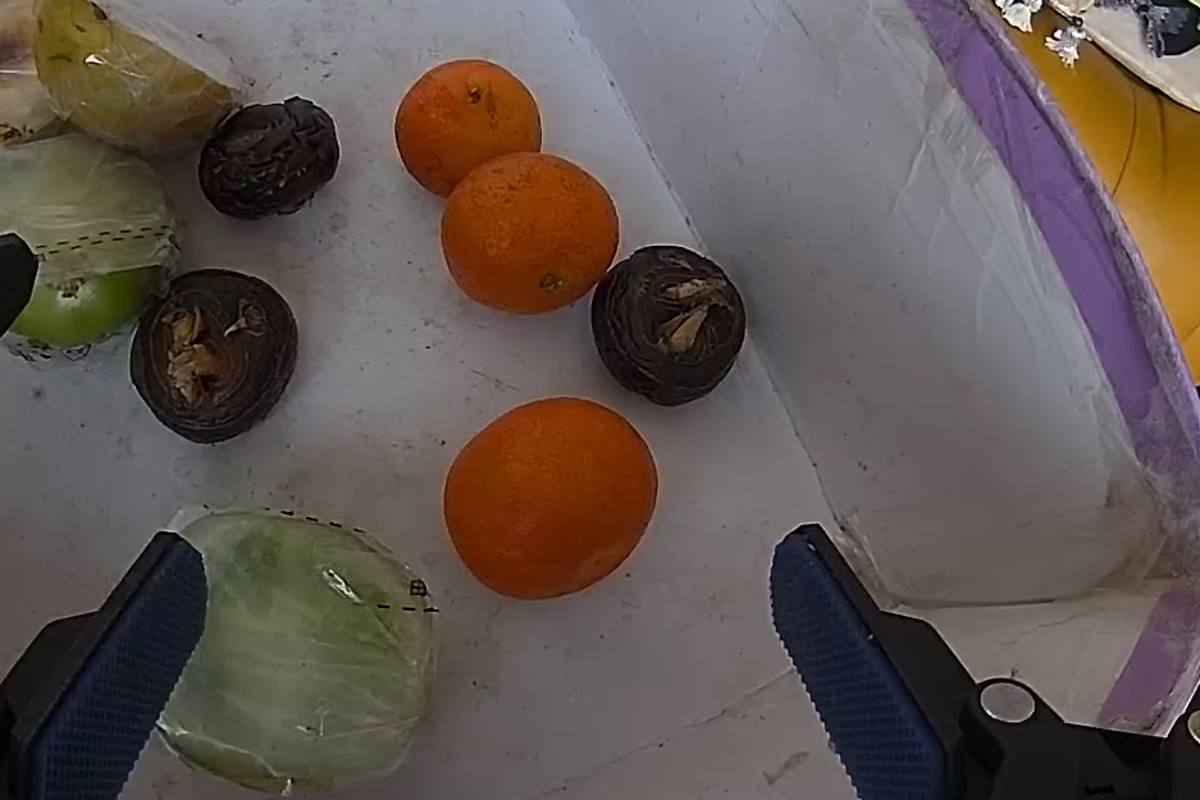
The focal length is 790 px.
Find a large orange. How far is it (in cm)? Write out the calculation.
Location: (553, 490)
Edges: (458, 551), (645, 444)
Apparent size = √((645 - 458)² + (551 - 444)²) = 215 px
Physical size ≈ 4.3 cm
Distance = focal length · physical size / apparent size = 790 · 4.3 / 215 = 15.8 cm
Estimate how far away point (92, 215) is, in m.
0.161
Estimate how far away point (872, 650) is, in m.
0.079
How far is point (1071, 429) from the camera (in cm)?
10.3
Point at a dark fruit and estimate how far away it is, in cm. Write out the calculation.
Location: (667, 311)
Edges: (613, 268), (723, 378)
Apparent size = √((723 - 613)² + (378 - 268)²) = 156 px
Physical size ≈ 3.7 cm
Distance = focal length · physical size / apparent size = 790 · 3.7 / 156 = 18.7 cm
